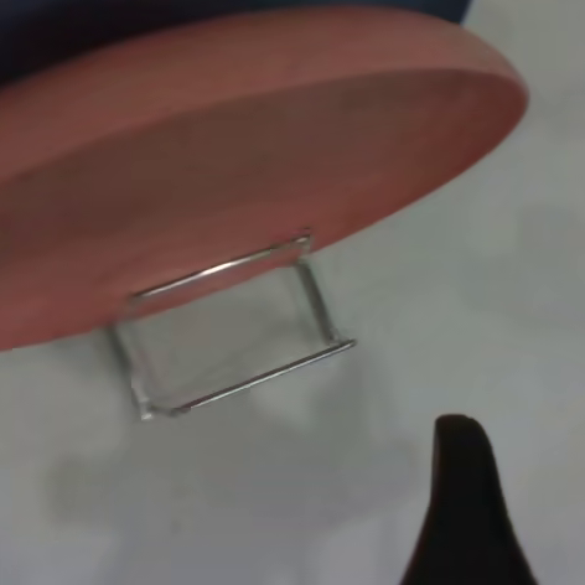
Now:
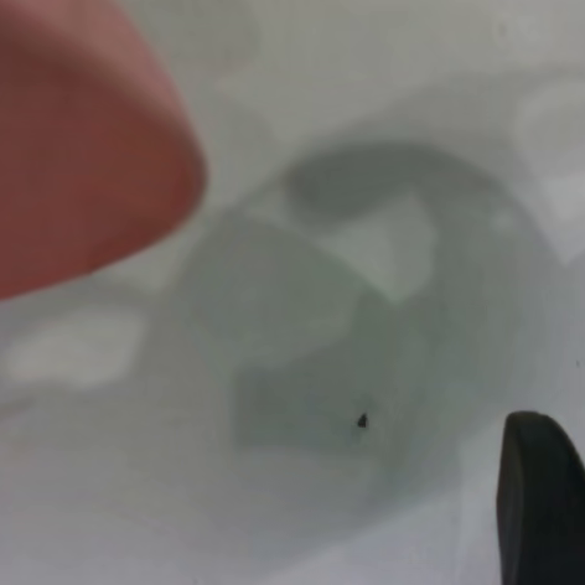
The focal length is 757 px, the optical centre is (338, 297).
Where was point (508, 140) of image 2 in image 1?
out of view
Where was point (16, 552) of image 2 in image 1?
[429, 372]
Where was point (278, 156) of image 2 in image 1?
[533, 109]
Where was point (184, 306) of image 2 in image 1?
[491, 219]
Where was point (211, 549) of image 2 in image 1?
[539, 366]
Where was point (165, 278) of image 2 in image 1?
[477, 203]
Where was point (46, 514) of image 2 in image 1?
[440, 350]
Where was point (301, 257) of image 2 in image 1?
[562, 172]
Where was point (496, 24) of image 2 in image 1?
out of view
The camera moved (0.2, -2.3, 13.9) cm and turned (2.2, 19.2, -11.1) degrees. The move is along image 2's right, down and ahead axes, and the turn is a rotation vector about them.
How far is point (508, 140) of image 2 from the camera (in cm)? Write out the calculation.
Match in image 1: out of view, so can't triangulate
Depth ≈ 29.7 cm
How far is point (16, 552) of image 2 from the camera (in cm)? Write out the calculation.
Match in image 1: (429, 372)
Lens distortion: small
Corrected for the turn = (429, 372) rotated by (-2.2, -19.2, 11.1) degrees = (154, 395)
Shift in y = 395 - 552 = -157 px
Pixels from centre = 395 - 297 = 98 px
Depth = (focal length × move down - pixels from centre × move ahead) / shift = (757 × (-2.3) - 98 × 13.9) / (-157) = (-1741.1 - 1362.2) / (-157) = -3103.3 / (-157) = 19.8 cm
